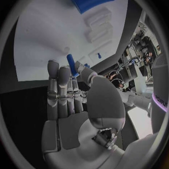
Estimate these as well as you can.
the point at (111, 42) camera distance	16.4 cm
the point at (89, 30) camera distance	9.4 cm
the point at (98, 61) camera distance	31.1 cm
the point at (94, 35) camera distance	11.1 cm
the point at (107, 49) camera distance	20.1 cm
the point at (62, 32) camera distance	7.1 cm
